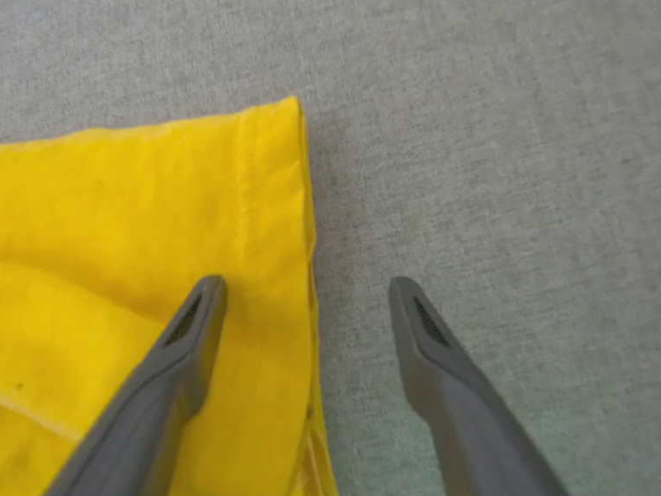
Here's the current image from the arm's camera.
(1) how far past the point at (644, 107) is the point at (148, 38), depth-wise
Solution: Approx. 2.3 centimetres
(2) How far is the point at (148, 38) located from the point at (316, 69)?
Solution: Approx. 6.2 centimetres
(3) in the picture how much farther away the point at (316, 69) is than the point at (208, 466)
Solution: Approx. 4.4 centimetres
(4) what is distance of the point at (99, 144) to the camera
Solution: Approx. 12.6 centimetres
